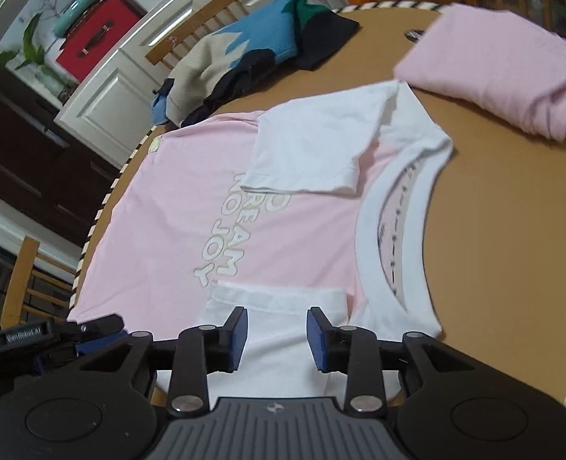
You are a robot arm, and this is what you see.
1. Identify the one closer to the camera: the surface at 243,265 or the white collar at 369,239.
the white collar at 369,239
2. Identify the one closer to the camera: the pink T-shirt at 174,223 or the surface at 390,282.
the surface at 390,282
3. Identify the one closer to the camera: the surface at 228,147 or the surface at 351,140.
the surface at 351,140
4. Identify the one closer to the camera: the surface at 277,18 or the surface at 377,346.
the surface at 377,346
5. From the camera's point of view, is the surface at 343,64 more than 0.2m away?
yes
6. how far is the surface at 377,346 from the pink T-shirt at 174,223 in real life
0.357m
